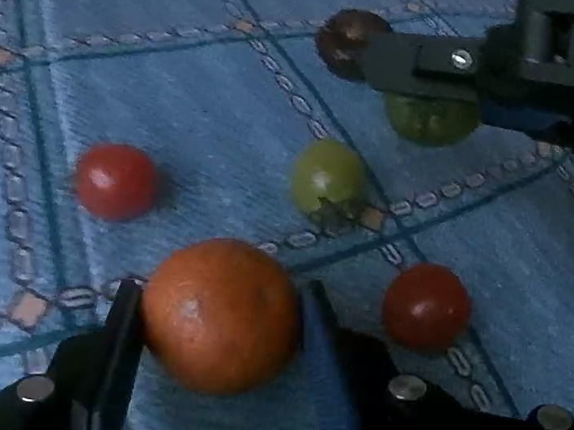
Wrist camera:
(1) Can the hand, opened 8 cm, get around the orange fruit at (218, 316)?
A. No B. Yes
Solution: B
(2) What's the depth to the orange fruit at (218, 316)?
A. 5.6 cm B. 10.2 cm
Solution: B
